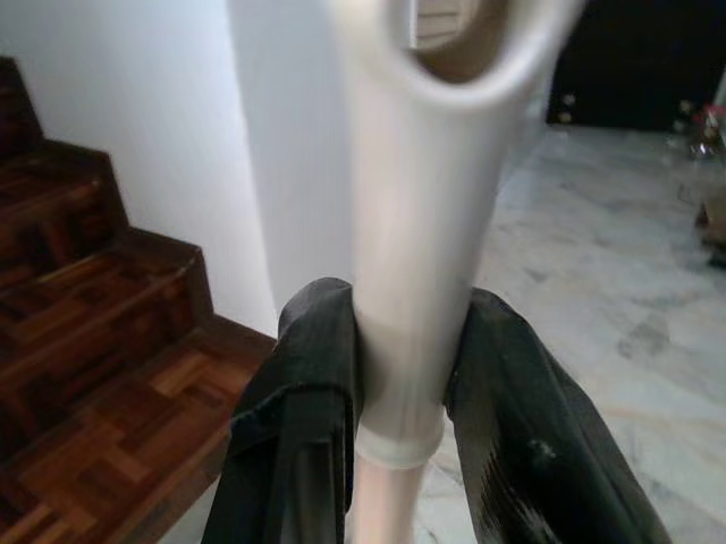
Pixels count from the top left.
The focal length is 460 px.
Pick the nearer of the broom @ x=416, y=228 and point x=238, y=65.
broom @ x=416, y=228
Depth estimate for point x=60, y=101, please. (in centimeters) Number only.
85.7
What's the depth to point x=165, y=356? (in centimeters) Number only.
88.5
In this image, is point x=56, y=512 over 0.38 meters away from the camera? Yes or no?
yes
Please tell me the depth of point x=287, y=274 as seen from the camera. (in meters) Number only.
0.814
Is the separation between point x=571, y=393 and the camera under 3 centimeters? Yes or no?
no
